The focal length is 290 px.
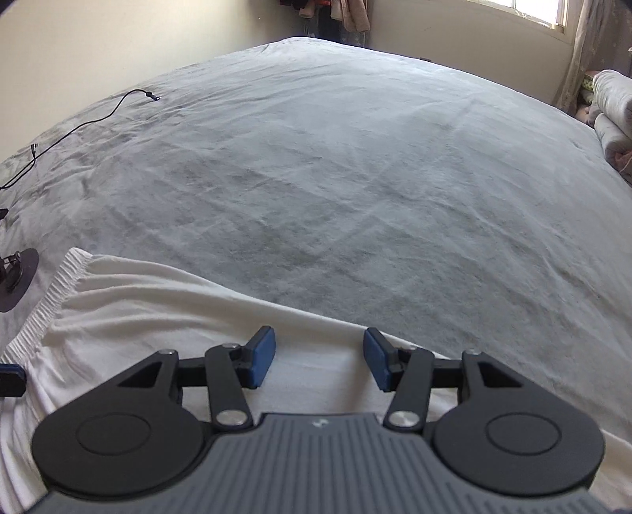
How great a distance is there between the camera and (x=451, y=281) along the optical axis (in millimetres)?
198

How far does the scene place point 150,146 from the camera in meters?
0.355

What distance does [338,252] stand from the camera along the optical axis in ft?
0.706

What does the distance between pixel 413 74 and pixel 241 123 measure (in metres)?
0.627

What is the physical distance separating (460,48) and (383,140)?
204.9cm

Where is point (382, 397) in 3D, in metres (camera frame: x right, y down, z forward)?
(0.031, 0.065, 0.129)

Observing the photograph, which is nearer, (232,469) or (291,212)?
(232,469)

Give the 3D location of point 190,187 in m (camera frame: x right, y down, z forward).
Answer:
(-0.131, -0.078, 0.278)

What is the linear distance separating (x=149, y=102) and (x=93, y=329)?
2.097ft

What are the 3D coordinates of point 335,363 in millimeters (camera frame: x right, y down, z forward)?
(10, 55, 154)

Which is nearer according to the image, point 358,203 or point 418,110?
point 358,203

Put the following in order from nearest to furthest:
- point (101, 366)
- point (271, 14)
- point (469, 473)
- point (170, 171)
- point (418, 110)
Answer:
point (469, 473) → point (101, 366) → point (170, 171) → point (418, 110) → point (271, 14)

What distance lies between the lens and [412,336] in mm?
169

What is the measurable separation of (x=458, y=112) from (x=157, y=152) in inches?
20.90

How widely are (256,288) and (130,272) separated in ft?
0.341

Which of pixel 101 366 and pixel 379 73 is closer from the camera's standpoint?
pixel 101 366

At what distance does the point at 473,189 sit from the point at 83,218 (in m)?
0.432

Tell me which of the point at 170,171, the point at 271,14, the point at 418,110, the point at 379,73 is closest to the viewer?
the point at 170,171

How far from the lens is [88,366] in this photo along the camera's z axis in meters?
0.143

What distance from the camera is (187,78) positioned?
72.7 centimetres

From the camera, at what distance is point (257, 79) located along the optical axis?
1.990 ft

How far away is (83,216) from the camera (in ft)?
0.817

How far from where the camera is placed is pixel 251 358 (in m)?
0.098
